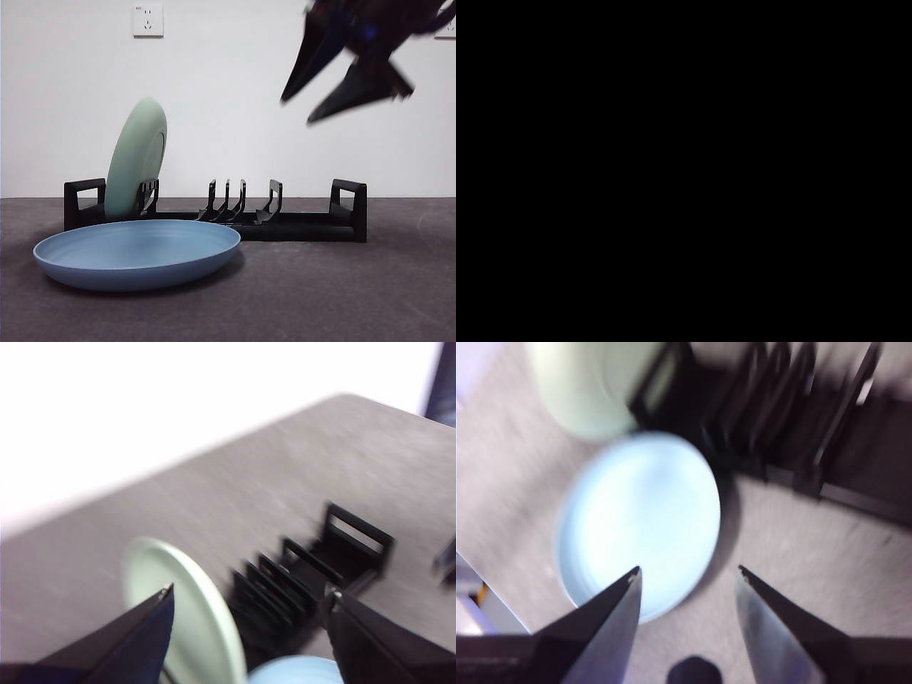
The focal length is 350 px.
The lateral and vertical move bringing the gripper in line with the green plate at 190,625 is 0.065 m to the left and 0.166 m down.
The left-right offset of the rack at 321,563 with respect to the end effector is 0.097 m to the right.
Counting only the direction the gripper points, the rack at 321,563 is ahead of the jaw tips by 0.309 m.
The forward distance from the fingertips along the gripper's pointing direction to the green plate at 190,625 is 0.205 m.
